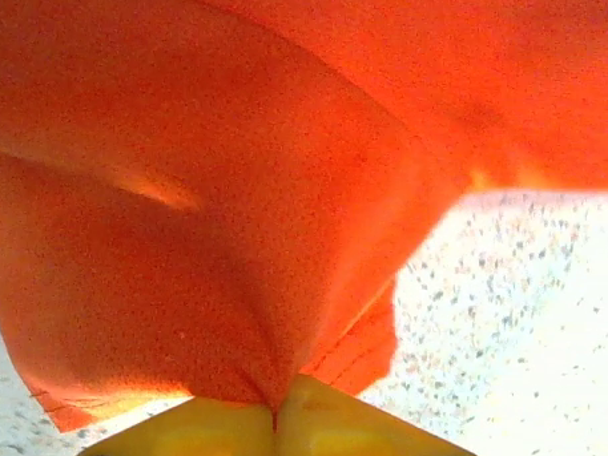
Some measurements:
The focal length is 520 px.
What depth does the camera see the spot at pixel <523, 68> at?
Somewhere near 16.8 cm.

Tell me the distance from the camera to the spot at pixel <563, 315>.
The depth is 22.4 cm.

Give me the direct distance from the spot at pixel <314, 91> to the spot at pixel <419, 153>.
Best guess: 4.2 cm.

Depth to the spot at pixel <419, 153>, please.
16.5 cm or so.

Please tell me the depth of the spot at pixel <79, 420> as seen from the camera.
About 15.4 cm.

Give me the range from the camera to the spot at pixel <314, 91>.
Depth: 14.4 cm.

Which is nearest the camera out of the spot at pixel <391, 168> and the spot at pixel <572, 287>?
That would be the spot at pixel <391, 168>.

